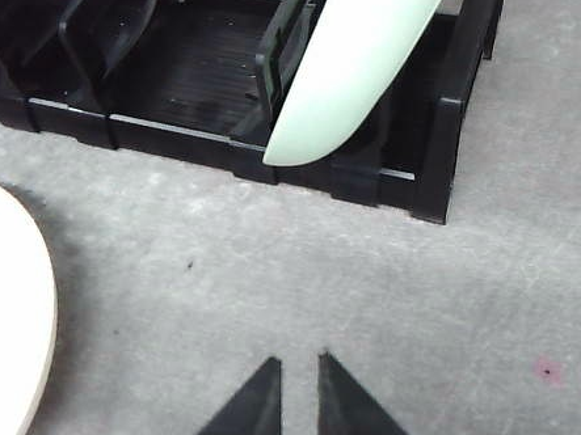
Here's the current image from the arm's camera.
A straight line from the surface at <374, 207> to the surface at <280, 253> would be 4.9 centimeters long.
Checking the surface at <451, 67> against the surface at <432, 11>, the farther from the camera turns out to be the surface at <451, 67>.
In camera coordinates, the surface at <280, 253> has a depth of 27.0 centimeters.
